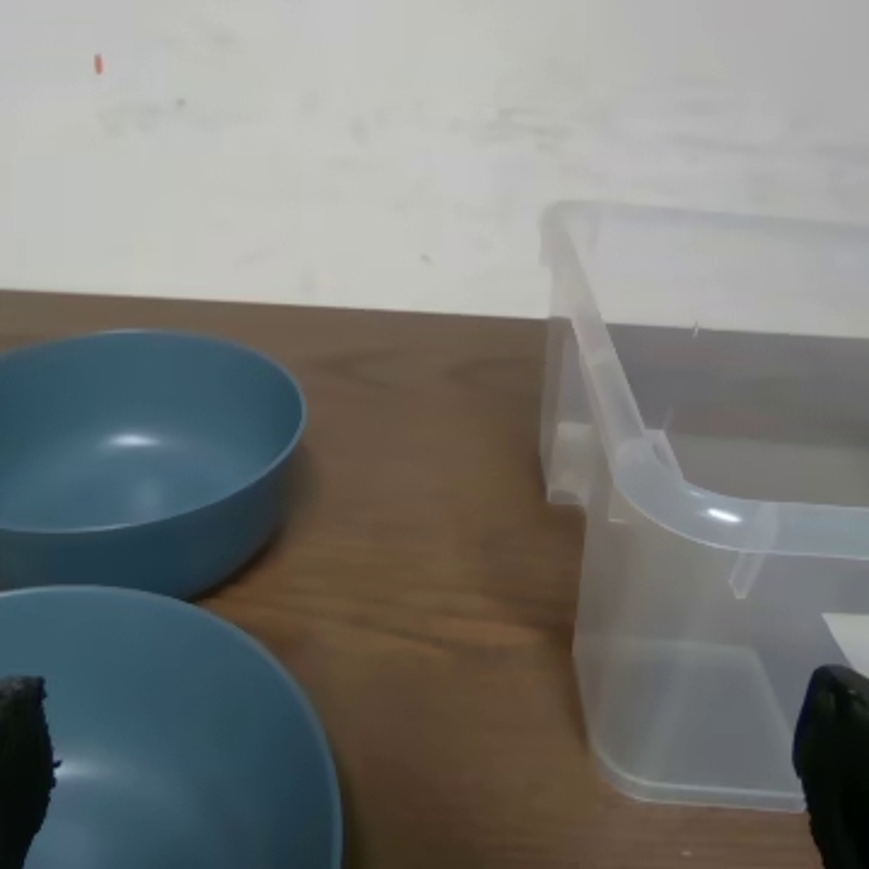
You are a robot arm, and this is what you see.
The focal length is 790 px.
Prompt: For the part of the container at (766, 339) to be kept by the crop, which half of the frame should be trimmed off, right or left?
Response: left

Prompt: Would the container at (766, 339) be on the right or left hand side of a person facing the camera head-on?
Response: left

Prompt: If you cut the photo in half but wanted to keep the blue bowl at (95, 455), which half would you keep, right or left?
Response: left

